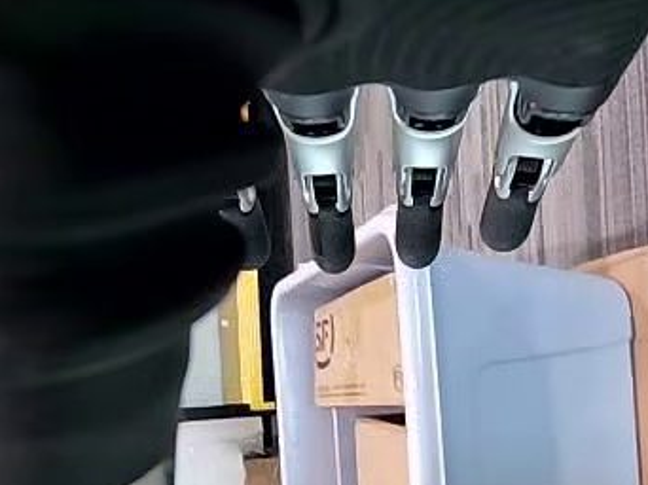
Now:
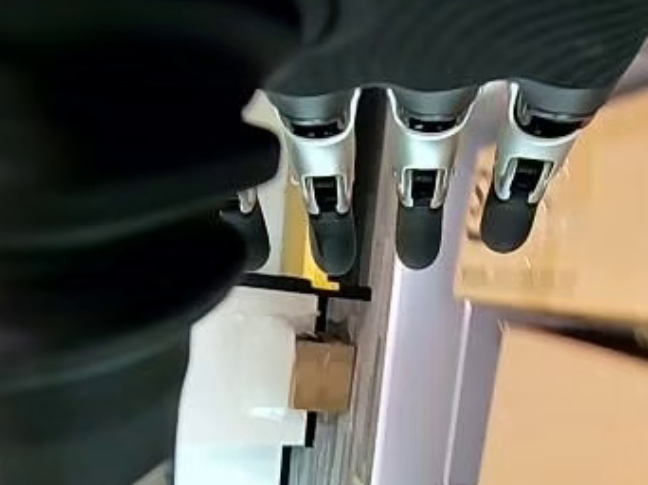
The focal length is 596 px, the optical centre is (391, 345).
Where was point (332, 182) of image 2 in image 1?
on the gripper
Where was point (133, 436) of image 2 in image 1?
on the gripper
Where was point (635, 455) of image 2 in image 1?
out of view
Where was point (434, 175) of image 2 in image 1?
on the gripper
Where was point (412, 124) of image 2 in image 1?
on the gripper
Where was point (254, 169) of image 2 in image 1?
on the gripper
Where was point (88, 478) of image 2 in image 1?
on the gripper
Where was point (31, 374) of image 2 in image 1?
on the gripper
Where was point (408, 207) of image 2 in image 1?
on the gripper
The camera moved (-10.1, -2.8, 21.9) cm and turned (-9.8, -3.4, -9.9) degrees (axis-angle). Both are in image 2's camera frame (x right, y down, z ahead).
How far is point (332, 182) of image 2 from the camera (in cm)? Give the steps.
Match in image 1: it moves with the camera, so can't triangulate
Depth by eye ≈ 15.4 cm
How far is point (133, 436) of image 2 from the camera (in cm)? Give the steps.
Match in image 1: it moves with the camera, so can't triangulate
Depth by eye ≈ 6.2 cm
